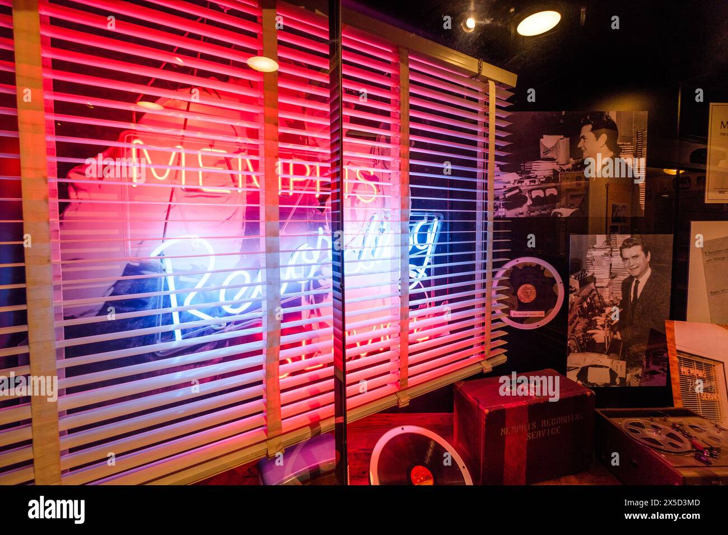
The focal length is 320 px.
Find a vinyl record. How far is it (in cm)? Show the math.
Location: (415, 459)
Endpoints: (372, 453), (465, 466)
Size in the image = √((465 − 372)² + (466 − 453)²) = 94 px
True size ≈ 23.9 cm
Depth = focal length × true size / size in the image = 320 × 23.9 / 94 = 81.4 cm
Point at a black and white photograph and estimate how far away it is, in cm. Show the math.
Location: (570, 161)
Endpoints: (503, 181), (645, 135)
Size in the image = √((645 − 503)² + (181 − 135)²) = 149 px
True size ≈ 45.8 cm
Depth = focal length × true size / size in the image = 320 × 45.8 / 149 = 98.4 cm
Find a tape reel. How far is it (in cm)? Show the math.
Location: (657, 435)
Endpoints: (621, 422), (691, 448)
Size in the image = √((691 − 621)² + (448 − 422)²) = 75 px
True size ≈ 19.4 cm
Depth = focal length × true size / size in the image = 320 × 19.4 / 75 = 82.8 cm
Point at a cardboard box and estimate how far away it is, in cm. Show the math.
Location: (524, 426)
Endpoints: (454, 430), (592, 425)
Size in the image = √((592 − 454)² + (430 − 425)²) = 138 px
True size ≈ 36.6 cm
Depth = focal length × true size / size in the image = 320 × 36.6 / 138 = 84.9 cm
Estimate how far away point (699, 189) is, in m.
0.932
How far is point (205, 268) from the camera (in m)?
0.804
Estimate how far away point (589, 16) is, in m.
0.900
